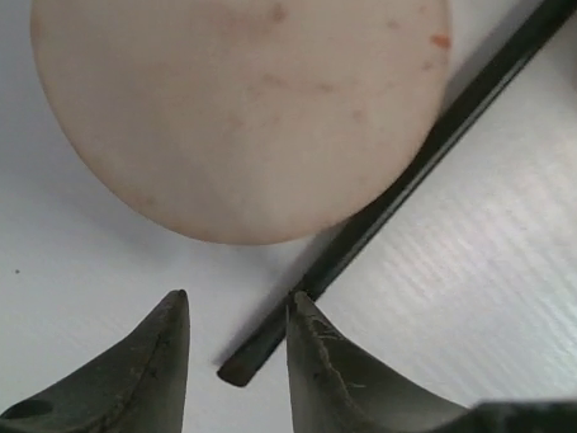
The estimated depth of the dark stick from the camera is 0.142 m.
The dark stick is positioned to the gripper's right.
